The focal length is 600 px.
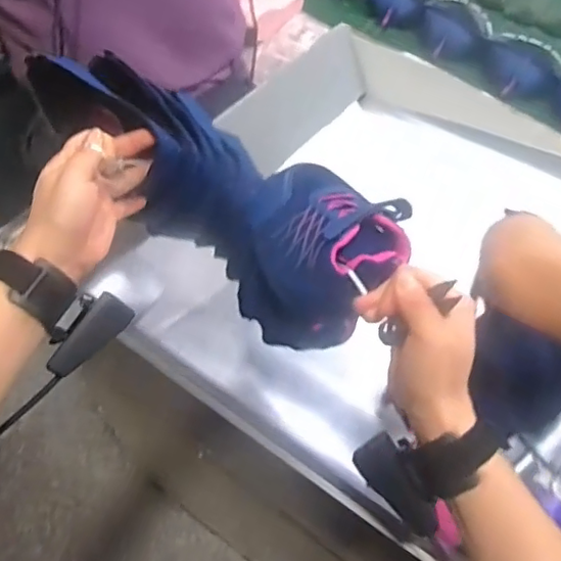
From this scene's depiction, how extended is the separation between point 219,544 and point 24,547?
0.445 meters

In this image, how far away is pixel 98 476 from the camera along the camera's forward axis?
57.39 inches

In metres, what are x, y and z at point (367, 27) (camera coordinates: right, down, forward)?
(0.190, -0.554, 1.312)

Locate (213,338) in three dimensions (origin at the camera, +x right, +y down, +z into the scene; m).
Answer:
(-0.093, 0.080, 0.833)

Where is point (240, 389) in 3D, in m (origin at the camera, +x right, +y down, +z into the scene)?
(-0.053, 0.146, 0.805)

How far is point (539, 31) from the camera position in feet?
4.238

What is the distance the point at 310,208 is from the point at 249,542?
3.585ft

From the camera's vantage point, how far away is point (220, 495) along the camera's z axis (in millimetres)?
1424

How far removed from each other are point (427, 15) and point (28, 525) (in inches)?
56.79

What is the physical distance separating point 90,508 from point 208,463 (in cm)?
29.4

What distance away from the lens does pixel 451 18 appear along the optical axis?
1241mm

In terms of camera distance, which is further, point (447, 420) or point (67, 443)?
point (67, 443)

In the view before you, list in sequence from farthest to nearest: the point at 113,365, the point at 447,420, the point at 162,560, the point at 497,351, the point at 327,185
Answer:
the point at 113,365 > the point at 162,560 > the point at 497,351 > the point at 327,185 > the point at 447,420

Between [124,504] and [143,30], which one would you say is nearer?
[143,30]

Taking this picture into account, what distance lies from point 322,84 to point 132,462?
3.265 feet

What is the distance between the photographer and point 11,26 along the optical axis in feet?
2.795

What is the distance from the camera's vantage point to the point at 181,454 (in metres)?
1.469

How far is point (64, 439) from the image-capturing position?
4.870ft

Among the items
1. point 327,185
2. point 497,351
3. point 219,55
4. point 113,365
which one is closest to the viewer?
point 327,185

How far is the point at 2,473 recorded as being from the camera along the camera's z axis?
1.443 m

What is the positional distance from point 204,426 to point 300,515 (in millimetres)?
310

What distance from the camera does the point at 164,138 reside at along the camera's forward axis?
51.2 centimetres

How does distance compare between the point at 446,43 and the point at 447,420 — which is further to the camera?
the point at 446,43
